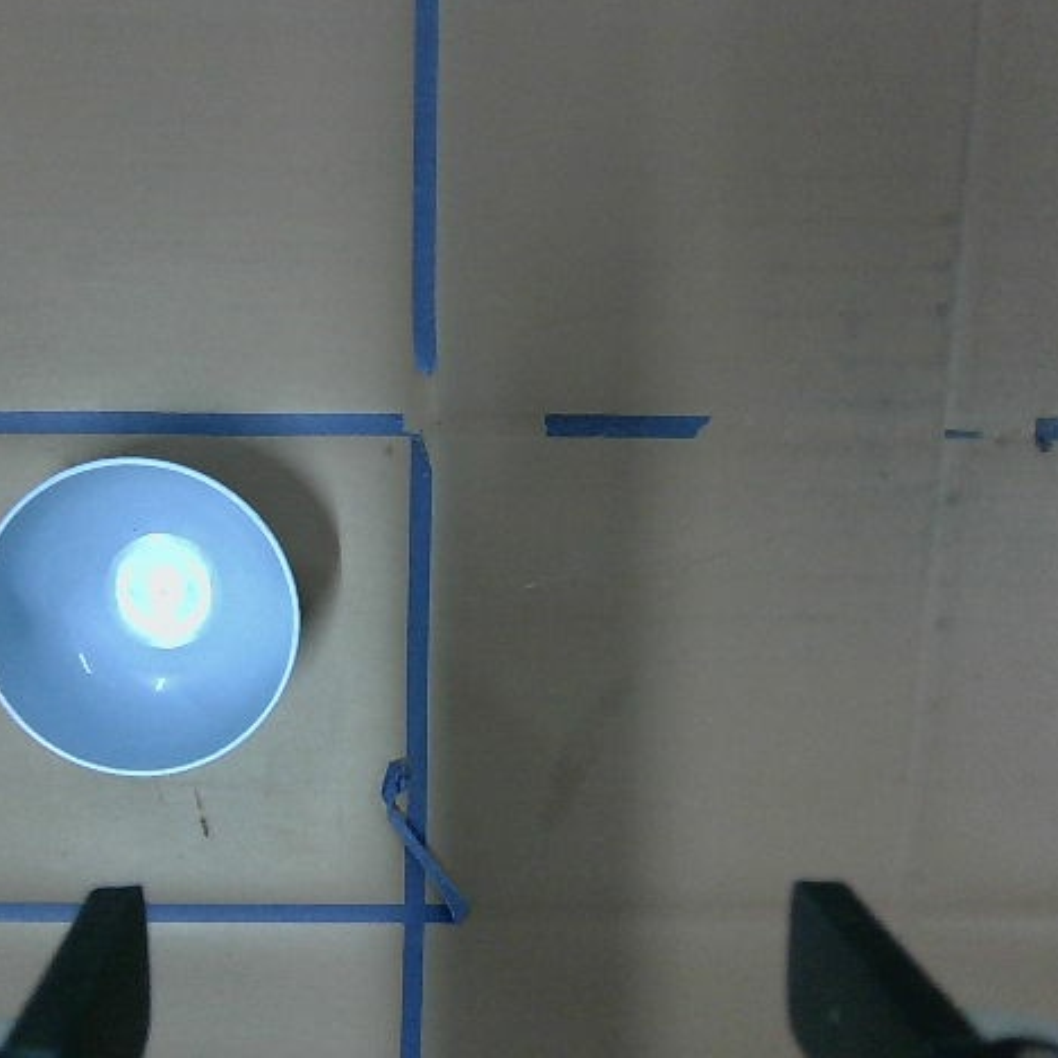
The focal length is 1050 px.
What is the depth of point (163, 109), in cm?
45.1
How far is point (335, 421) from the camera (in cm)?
47.4
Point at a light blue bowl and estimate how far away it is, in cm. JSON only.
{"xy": [134, 618], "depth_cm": 49.0}
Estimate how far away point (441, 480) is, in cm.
47.9
